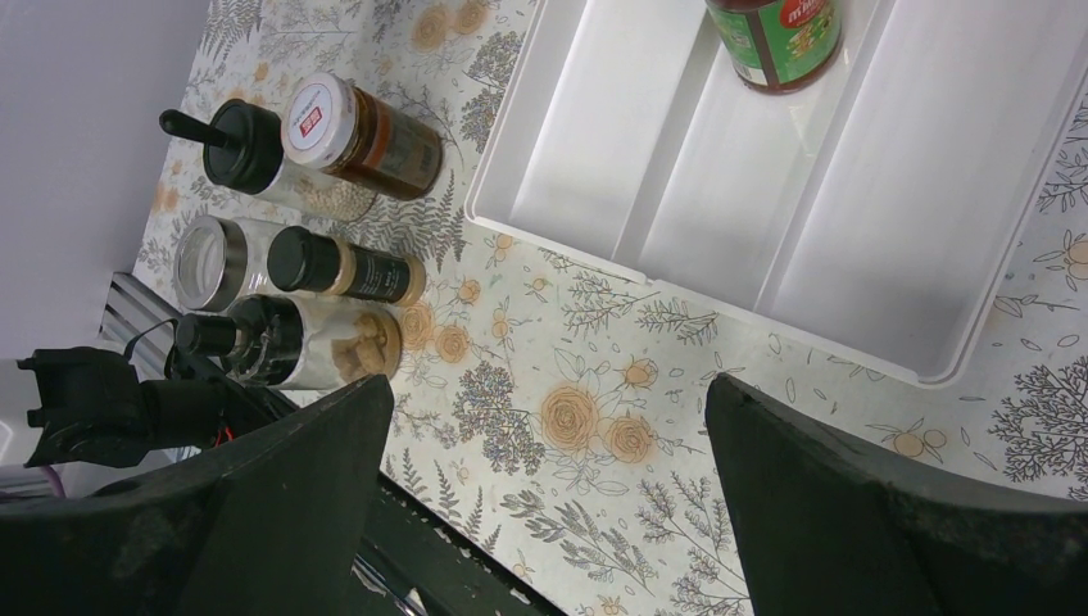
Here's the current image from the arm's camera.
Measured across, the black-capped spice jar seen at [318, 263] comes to 3.3 cm.
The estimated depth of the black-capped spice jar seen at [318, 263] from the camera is 33.8 cm.
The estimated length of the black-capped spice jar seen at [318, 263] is 10.9 cm.
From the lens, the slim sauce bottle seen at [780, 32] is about 23.8 cm away.
